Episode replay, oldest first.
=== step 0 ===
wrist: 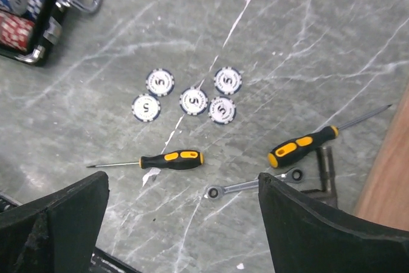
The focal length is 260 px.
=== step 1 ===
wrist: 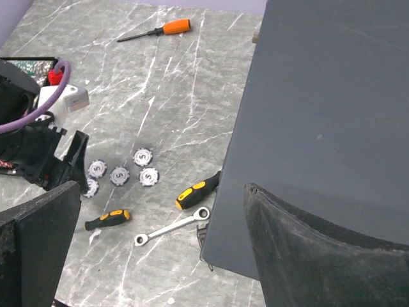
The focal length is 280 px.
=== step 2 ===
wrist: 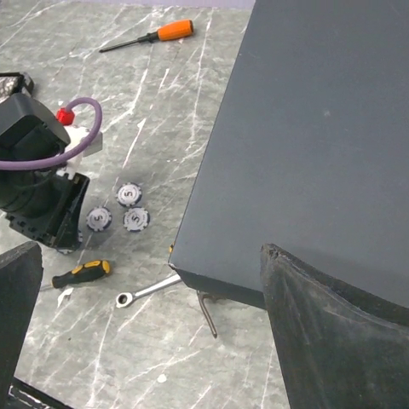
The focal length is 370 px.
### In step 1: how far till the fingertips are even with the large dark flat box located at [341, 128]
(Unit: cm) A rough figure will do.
about 5cm

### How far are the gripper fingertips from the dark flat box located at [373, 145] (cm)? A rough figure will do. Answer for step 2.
about 12cm

